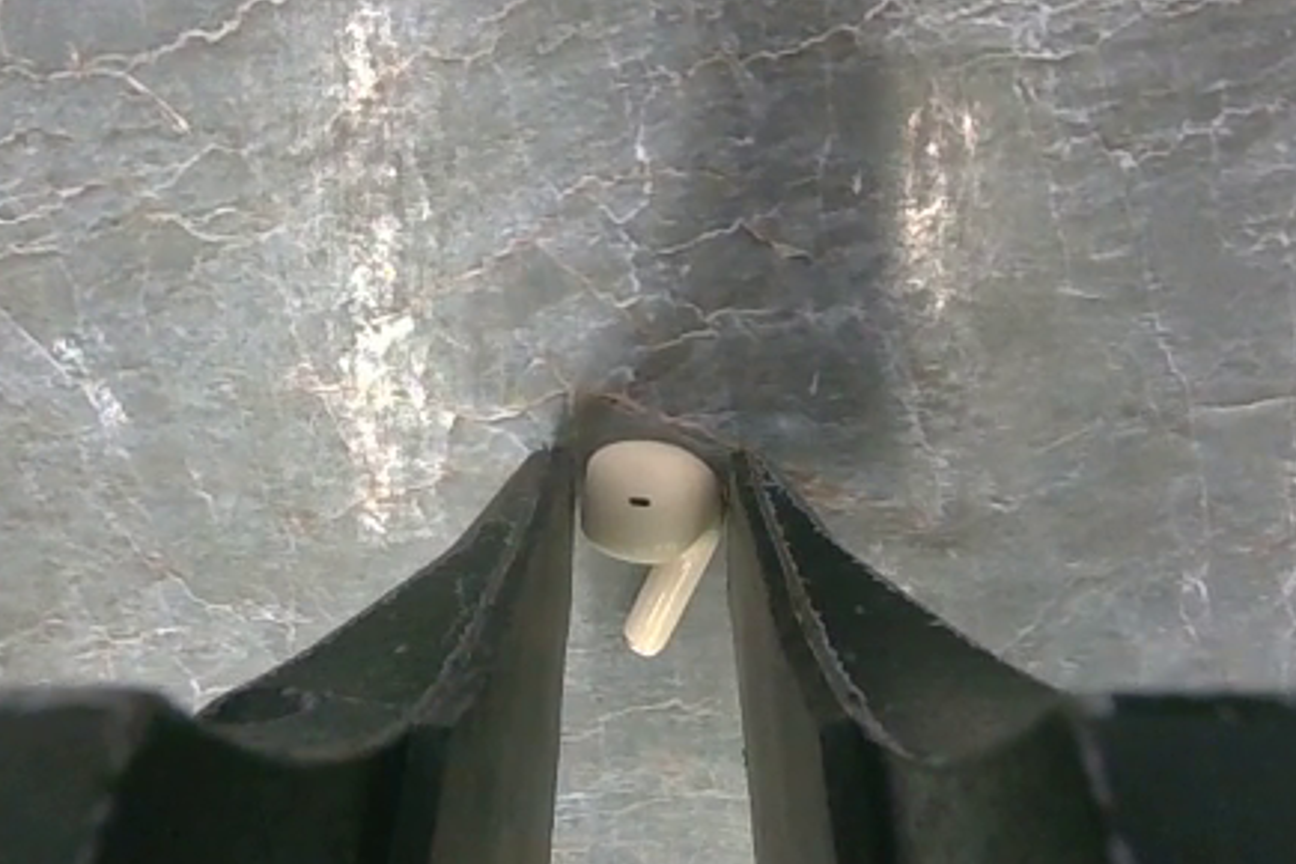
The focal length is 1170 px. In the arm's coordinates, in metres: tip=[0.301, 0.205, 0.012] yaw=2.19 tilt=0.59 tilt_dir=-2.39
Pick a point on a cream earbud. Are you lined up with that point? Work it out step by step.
Cream earbud: pixel (653, 502)
Where the gripper would land: (650, 480)
Offset right in the picture ≈ 0.000 m
Offset up in the picture ≈ -0.003 m
Picture right, in the arm's axes = (cos(yaw), sin(yaw)) = (cos(2.19), sin(2.19)) = (-0.580, 0.814)
Picture up, in the arm's axes = (-sin(yaw), cos(yaw)) = (-0.814, -0.580)
Move = offset right × picture right + offset up × picture up = 0.000 × (-0.580, 0.814) + (-0.003) × (-0.814, -0.580) = (0.002, 0.002) m
Goal = tip + move = (0.301, 0.205) + (0.002, 0.002) = (0.303, 0.207) m
Length of the move = √(0.002² + 0.002²) = 0.003 m
Lined up (within 0.02 m)? 0.003 < 0.02, so yes
